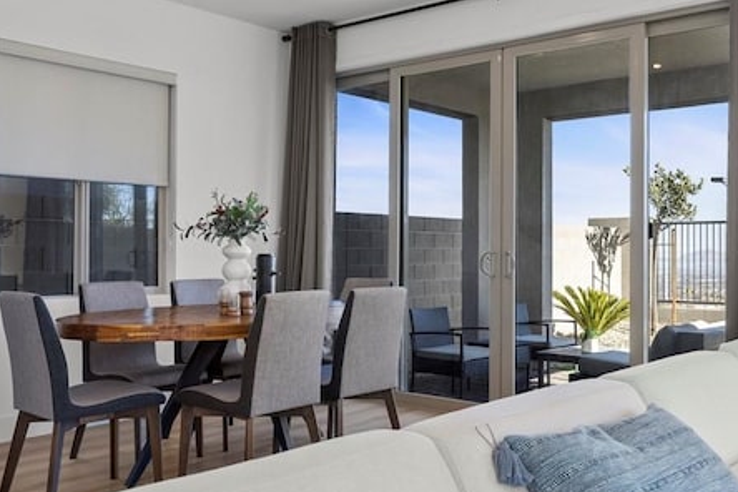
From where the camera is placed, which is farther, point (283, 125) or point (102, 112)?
point (283, 125)

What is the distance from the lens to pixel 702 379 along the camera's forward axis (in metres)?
2.34

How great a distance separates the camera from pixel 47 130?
4.69 m

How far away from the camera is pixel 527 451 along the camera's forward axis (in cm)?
151

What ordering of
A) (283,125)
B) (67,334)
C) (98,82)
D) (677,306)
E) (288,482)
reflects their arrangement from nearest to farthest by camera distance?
1. (288,482)
2. (67,334)
3. (677,306)
4. (98,82)
5. (283,125)

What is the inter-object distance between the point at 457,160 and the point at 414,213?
19.9 inches

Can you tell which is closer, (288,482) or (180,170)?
(288,482)

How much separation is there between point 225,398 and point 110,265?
2.22m

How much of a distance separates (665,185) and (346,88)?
257cm

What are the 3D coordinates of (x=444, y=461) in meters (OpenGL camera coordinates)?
(0.14, -0.40, -1.43)

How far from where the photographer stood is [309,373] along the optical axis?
3.27 meters

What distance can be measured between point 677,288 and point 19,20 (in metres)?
3.98

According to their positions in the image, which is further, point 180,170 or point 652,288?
point 180,170

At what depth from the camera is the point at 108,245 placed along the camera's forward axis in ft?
16.6

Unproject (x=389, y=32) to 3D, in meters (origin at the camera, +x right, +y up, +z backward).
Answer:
(0.15, 1.49, -5.44)

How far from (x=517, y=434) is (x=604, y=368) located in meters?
3.11

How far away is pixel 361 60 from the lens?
5.60 meters

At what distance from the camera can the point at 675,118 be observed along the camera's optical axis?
4.21 meters

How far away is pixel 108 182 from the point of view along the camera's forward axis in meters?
5.03

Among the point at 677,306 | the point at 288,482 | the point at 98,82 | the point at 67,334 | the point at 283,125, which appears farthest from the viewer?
the point at 283,125

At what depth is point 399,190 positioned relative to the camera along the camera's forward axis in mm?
5473

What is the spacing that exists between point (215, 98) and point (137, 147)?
0.70 m

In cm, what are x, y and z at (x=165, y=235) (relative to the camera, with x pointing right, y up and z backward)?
(-137, 7, -532)
